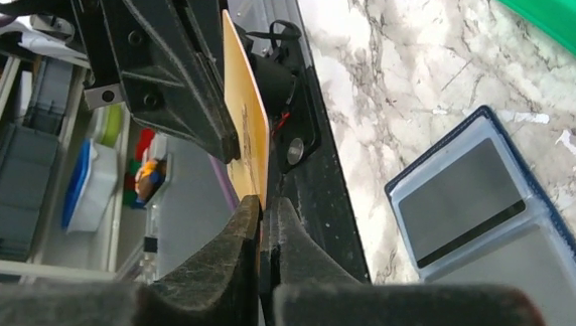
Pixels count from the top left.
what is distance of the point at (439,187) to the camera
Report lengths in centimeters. 29.8 centimeters.
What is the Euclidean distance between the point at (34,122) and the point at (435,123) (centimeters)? 240.0 centimeters.
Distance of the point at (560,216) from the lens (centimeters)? 23.9 centimeters.
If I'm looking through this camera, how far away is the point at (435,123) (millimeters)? 330 millimeters.
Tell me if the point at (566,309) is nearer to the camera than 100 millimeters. No.
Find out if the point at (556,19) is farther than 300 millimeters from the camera No.
